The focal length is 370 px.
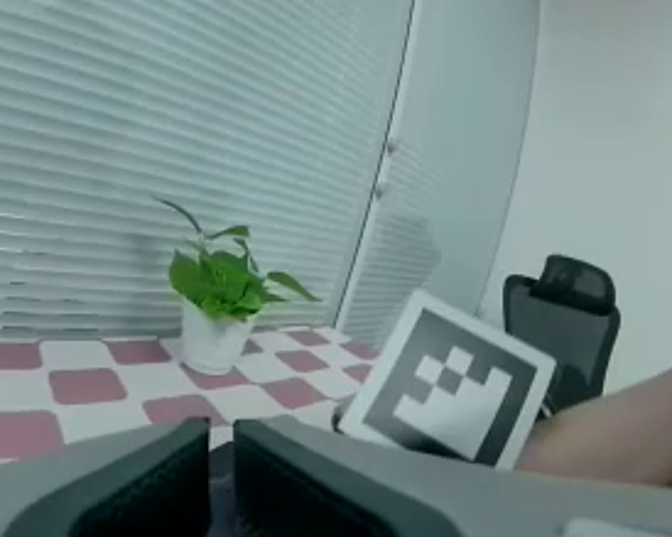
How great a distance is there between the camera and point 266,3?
1.704ft

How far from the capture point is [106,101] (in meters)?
0.389

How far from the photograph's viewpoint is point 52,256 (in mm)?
393

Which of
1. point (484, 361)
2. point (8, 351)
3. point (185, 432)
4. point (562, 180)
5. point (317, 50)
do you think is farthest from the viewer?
point (562, 180)

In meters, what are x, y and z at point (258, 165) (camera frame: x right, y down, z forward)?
(-0.127, -0.177, 0.606)

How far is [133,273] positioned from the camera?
0.491 m

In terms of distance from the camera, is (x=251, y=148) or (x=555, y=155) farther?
(x=555, y=155)

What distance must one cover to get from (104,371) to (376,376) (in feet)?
1.284

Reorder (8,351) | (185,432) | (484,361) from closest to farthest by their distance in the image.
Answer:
(185,432)
(484,361)
(8,351)

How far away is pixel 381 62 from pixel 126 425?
82.6cm

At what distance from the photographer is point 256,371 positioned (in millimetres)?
533

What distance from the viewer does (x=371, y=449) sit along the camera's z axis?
92mm

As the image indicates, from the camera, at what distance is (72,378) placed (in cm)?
34.5

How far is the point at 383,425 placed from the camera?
0.136 m

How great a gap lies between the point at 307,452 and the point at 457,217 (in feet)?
4.163

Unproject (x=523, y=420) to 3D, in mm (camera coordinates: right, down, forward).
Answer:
(71, 55, 134)

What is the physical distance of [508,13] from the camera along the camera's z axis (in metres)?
1.268

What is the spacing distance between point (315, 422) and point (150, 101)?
48.2 centimetres

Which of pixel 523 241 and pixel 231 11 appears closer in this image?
pixel 231 11

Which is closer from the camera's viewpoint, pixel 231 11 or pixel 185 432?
pixel 185 432

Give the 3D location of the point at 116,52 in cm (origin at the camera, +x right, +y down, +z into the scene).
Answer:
(-27.2, -28.7, 37.7)

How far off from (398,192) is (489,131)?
2.054 ft

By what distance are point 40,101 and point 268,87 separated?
0.362 metres
